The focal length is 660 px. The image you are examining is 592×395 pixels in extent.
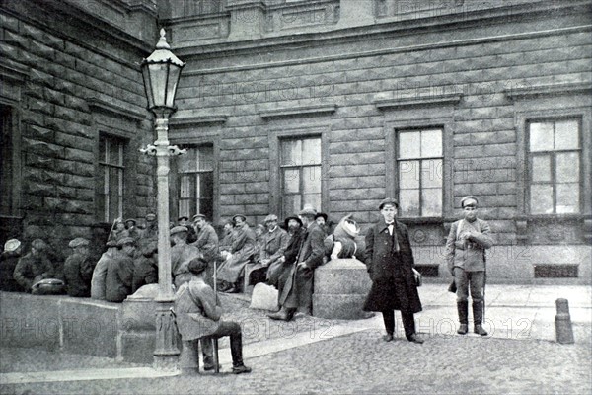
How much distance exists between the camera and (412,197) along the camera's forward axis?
16.7m

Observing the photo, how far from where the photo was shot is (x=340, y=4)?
1742 centimetres

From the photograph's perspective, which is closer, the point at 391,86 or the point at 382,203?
the point at 382,203

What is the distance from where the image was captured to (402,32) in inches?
656

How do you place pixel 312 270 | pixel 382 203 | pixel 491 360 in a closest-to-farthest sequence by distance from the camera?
pixel 491 360 < pixel 382 203 < pixel 312 270

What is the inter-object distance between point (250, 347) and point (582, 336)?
14.7ft

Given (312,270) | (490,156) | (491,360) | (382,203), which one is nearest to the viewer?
(491,360)

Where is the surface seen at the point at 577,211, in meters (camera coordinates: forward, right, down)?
(15.02, 6.46, 0.33)

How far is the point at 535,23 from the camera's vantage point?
15.3 meters

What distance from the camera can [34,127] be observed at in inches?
551

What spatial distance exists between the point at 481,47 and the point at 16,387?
1310cm

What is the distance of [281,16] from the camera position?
18172 millimetres

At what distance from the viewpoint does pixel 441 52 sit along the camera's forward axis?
1627 centimetres

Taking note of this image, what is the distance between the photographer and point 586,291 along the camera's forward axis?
13.7 metres

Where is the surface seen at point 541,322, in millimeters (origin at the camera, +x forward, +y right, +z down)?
(9867, 3690, 1879)

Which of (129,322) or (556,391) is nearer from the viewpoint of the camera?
(556,391)

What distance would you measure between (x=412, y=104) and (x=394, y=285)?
855cm

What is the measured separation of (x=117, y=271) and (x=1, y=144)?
562cm

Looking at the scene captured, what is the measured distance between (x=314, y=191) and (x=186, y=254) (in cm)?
749

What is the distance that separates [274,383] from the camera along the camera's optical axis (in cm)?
654

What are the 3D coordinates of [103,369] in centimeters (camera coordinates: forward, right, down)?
(738, -217, 194)

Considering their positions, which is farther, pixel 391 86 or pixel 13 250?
pixel 391 86

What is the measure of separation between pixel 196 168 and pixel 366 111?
531 centimetres
